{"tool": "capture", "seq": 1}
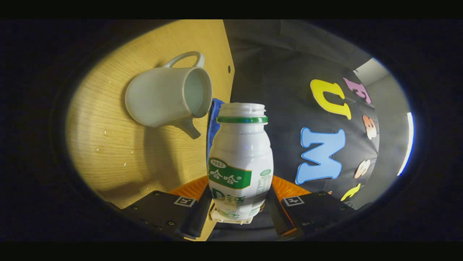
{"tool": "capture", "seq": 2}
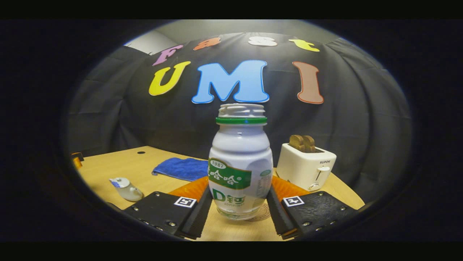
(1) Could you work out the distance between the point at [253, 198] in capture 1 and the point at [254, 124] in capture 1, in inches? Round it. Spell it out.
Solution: Three inches.
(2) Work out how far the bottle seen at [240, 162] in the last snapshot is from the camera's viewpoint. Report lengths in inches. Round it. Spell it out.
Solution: Three inches.
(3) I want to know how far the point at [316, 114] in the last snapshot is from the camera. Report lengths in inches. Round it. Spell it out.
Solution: Fourteen inches.
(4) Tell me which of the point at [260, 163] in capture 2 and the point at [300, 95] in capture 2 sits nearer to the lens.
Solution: The point at [260, 163] in capture 2.
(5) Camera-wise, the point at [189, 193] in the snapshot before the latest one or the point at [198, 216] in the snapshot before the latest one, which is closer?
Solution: The point at [198, 216] in the snapshot before the latest one.
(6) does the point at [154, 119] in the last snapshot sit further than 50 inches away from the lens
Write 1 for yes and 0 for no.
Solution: 0
